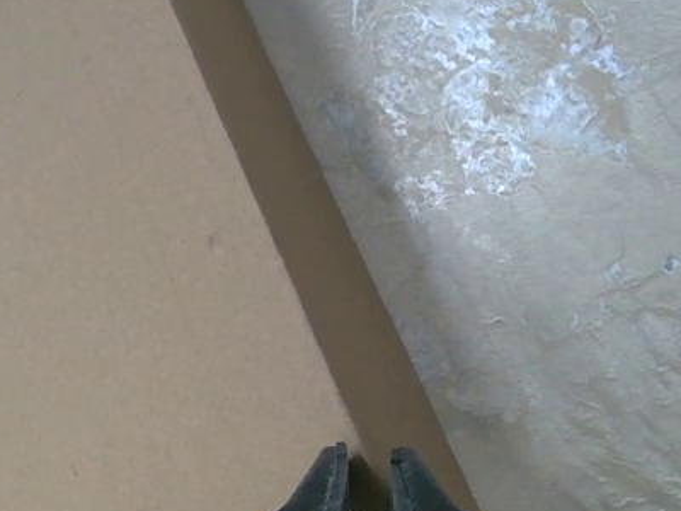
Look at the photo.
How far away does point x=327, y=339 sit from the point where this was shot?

16.2 cm

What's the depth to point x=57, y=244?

18.9 cm

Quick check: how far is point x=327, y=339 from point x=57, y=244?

7.6 cm

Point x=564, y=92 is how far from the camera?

19.8 cm

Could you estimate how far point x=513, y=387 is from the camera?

19.6 cm

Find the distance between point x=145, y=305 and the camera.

17.6 cm

